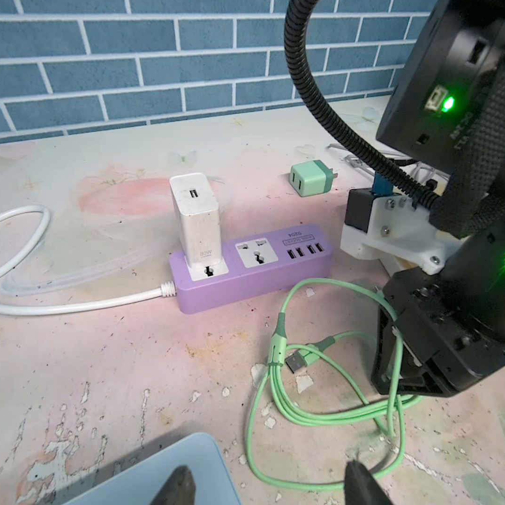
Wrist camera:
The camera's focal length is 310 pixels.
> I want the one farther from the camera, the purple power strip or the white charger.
the purple power strip
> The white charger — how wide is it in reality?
33 mm
